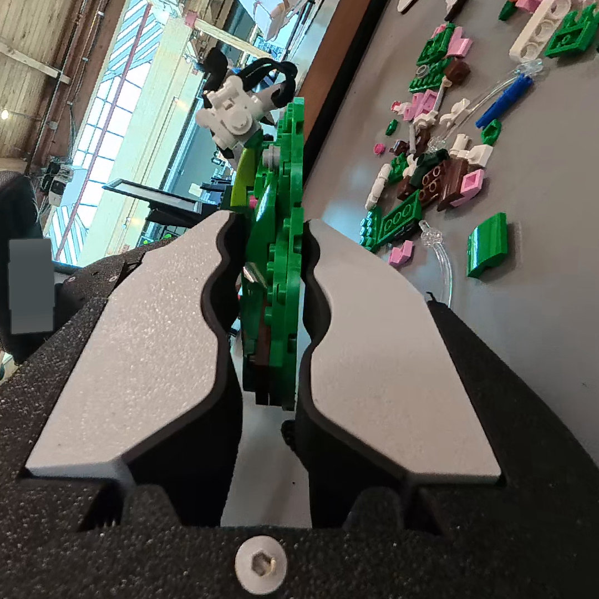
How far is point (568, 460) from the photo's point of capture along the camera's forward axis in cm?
7.0

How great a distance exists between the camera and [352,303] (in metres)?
0.094

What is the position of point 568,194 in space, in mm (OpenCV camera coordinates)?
(74, -30, 128)

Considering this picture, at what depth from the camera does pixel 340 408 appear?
0.074 metres

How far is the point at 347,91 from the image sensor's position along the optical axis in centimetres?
48.2

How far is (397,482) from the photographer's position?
0.218ft

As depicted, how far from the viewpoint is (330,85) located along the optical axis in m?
0.486

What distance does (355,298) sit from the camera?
0.312 ft

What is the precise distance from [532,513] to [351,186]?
28.8cm

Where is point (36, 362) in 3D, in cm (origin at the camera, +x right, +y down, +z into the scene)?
(-4.7, 1.1, 7.7)

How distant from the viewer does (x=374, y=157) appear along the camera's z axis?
0.305m

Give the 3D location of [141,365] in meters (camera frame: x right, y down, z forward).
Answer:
(-0.028, 0.011, 0.078)

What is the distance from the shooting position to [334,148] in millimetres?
438

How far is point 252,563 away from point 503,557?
30 mm

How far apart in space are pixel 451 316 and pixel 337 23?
1.595 feet

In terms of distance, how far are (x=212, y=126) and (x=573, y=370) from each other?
11.1 cm
